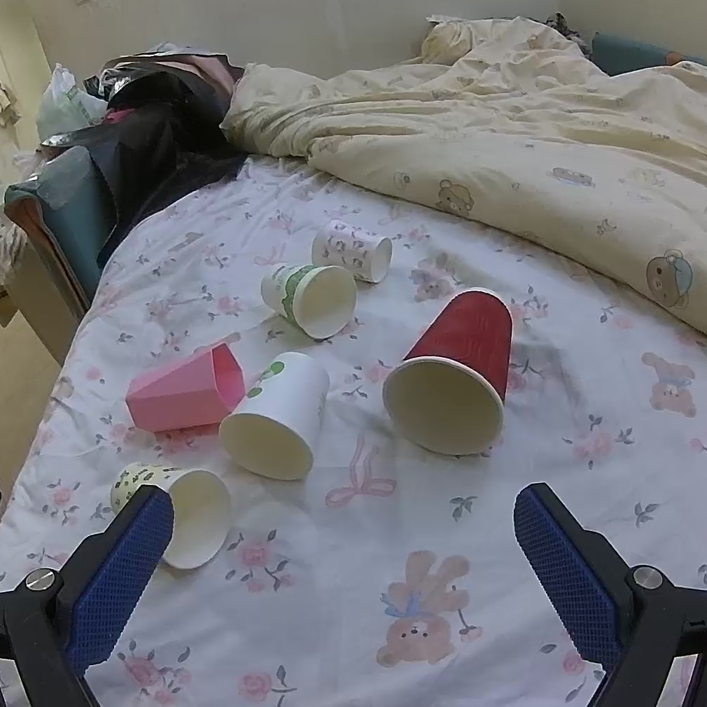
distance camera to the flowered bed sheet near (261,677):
8 inches
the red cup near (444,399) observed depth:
11 inches
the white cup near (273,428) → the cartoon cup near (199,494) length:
3 inches
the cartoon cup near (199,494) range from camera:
11 inches
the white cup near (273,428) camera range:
11 inches
